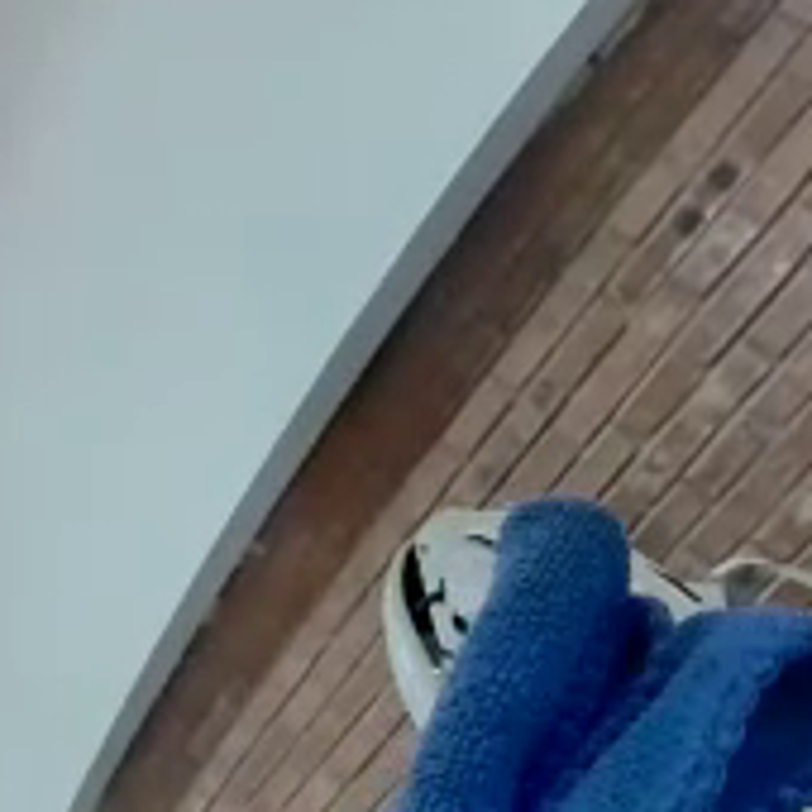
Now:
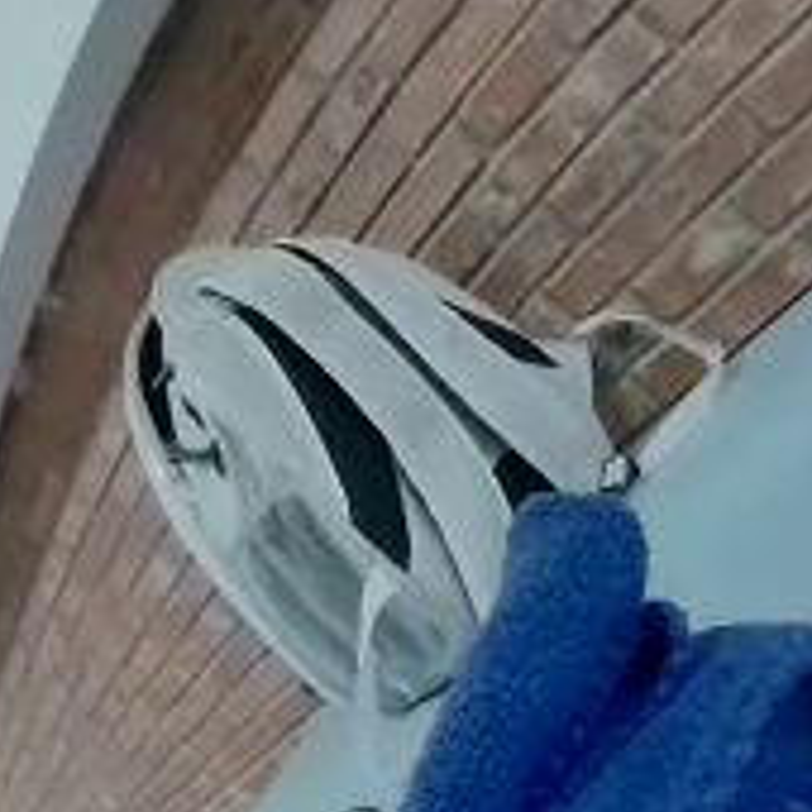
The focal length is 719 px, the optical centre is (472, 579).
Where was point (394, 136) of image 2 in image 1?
[566, 431]
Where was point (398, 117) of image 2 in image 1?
[570, 417]
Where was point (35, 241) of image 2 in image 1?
[262, 496]
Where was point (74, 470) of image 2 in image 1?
[247, 696]
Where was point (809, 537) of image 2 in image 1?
out of view
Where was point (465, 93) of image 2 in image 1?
[622, 400]
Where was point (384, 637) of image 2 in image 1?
hidden
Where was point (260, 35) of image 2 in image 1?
[461, 352]
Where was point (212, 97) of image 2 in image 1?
[419, 396]
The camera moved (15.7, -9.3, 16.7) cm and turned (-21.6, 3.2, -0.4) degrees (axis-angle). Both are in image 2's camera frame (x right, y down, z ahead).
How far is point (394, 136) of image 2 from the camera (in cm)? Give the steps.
Match in image 1: (566, 431)
Lens distortion: too large to triangulate
Estimated depth ≈ 65.1 cm
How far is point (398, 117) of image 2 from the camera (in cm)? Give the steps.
Match in image 1: (570, 417)
Lens distortion: too large to triangulate
Estimated depth ≈ 64.0 cm
